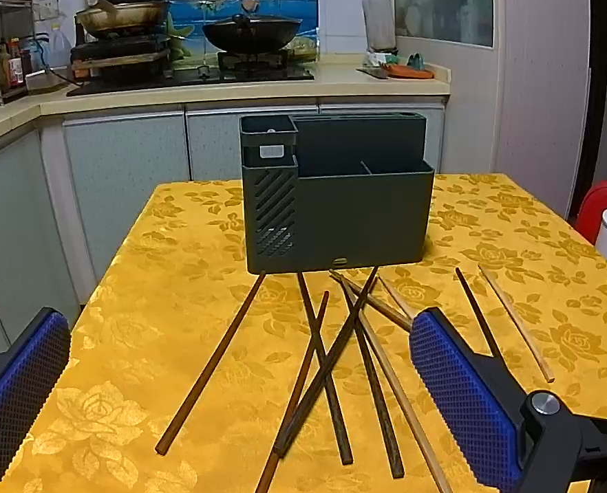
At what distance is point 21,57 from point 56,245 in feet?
2.344

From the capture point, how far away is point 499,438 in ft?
0.242

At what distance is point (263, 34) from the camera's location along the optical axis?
1151 millimetres

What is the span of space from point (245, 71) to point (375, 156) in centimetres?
92.5

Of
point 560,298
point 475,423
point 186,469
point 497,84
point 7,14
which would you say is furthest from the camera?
point 7,14

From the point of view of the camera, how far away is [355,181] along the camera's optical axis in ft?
1.430

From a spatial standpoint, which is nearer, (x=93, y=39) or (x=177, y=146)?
(x=177, y=146)

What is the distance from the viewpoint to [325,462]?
0.271 m

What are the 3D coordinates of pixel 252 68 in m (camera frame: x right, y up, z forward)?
(-0.154, 0.575, 1.282)

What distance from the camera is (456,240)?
549 mm

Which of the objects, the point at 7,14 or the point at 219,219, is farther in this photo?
the point at 7,14

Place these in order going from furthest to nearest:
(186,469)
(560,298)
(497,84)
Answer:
(497,84)
(560,298)
(186,469)

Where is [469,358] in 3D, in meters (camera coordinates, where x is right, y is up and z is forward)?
(0.040, -0.027, 0.095)

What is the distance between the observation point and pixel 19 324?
0.908 metres

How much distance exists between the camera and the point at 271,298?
44.1cm

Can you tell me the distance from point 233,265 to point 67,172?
2.928 ft

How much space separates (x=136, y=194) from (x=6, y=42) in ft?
2.632

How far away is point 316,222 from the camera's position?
17.94 inches

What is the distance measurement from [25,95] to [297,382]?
142.0 cm

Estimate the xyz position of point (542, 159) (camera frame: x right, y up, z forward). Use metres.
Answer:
(0.641, 0.204, 0.978)

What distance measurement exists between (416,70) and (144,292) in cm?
108.7

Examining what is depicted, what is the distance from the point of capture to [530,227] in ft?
1.893

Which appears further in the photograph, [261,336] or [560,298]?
[560,298]
